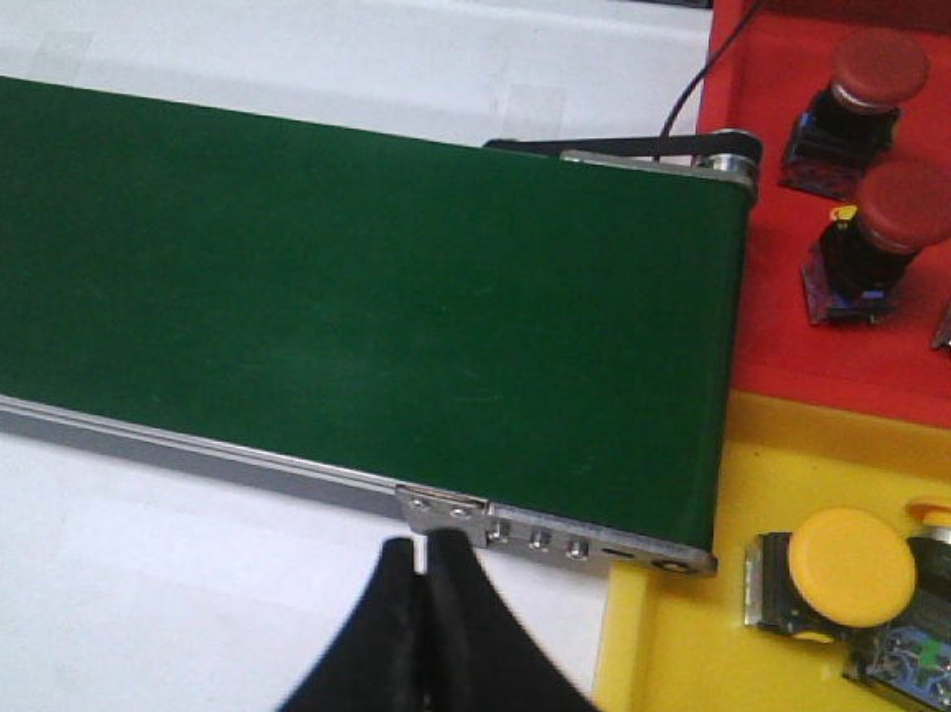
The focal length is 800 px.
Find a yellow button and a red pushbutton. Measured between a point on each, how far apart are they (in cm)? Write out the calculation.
Yellow button: pixel (849, 561), depth ≈ 25.7 cm
Red pushbutton: pixel (905, 193), depth ≈ 30.3 cm
Difference in the image plane ≈ 13.4 cm
Depth difference = 30.3 − 25.7 = 4.6 cm
Total distance = √(difference in the image plane² + depth difference²) = √(13.4² + 4.6²) = 14.2 cm
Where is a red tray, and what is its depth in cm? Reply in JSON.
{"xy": [882, 370], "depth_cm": 36.1}
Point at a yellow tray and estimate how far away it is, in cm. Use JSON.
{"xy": [696, 683], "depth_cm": 31.8}
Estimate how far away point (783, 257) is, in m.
0.39
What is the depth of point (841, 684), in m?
0.31
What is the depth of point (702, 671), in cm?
32.0
